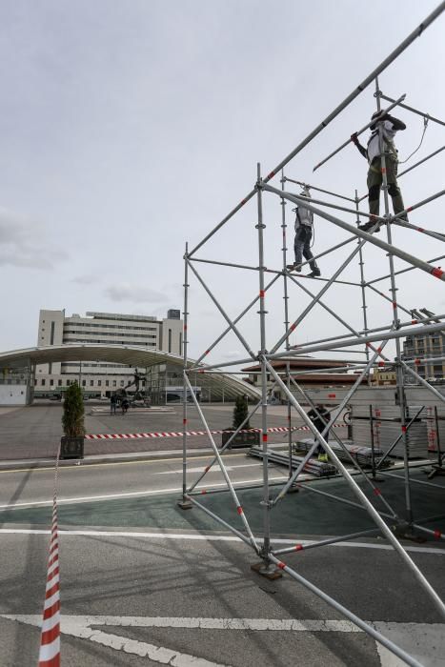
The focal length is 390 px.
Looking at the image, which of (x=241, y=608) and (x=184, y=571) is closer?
(x=241, y=608)

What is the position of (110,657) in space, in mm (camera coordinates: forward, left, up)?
(3059, 889, -2566)

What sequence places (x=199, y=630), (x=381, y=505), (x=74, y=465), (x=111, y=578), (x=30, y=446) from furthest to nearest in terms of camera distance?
(x=30, y=446) → (x=74, y=465) → (x=381, y=505) → (x=111, y=578) → (x=199, y=630)

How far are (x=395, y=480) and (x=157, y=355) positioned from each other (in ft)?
137

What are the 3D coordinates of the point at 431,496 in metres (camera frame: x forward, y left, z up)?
(8.15, -4.40, -3.44)

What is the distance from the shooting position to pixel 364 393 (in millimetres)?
7332

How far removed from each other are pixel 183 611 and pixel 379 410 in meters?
10.6

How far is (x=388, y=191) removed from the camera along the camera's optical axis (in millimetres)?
6035

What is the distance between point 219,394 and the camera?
62219 mm

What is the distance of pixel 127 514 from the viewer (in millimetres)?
6746

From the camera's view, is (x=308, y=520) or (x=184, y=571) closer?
(x=184, y=571)

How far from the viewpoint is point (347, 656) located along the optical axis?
3119 mm

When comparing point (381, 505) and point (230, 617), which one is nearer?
point (230, 617)

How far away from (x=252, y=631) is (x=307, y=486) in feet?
17.9

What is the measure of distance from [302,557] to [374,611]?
136 cm

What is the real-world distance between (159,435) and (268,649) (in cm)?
1026

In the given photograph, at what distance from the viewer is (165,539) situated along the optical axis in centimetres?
557

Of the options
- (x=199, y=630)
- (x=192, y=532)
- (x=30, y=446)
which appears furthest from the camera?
(x=30, y=446)

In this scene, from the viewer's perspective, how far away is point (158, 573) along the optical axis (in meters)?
4.53

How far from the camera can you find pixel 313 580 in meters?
4.36

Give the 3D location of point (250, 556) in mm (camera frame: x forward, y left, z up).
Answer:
(5031, -359, -2907)

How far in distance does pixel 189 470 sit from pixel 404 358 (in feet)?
21.1

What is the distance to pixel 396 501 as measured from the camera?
25.6 ft
